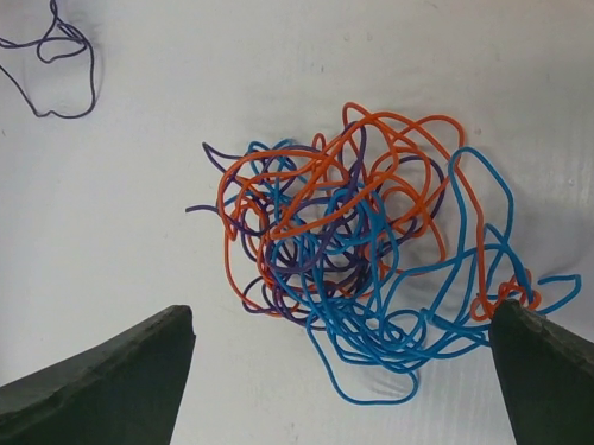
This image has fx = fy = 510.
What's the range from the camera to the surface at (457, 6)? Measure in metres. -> 0.201
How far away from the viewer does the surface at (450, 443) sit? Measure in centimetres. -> 21.1
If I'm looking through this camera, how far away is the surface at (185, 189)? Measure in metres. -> 0.305
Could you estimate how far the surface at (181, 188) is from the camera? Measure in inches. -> 12.1
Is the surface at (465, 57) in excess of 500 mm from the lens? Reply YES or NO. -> NO
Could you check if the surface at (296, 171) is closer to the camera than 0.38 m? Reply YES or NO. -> YES
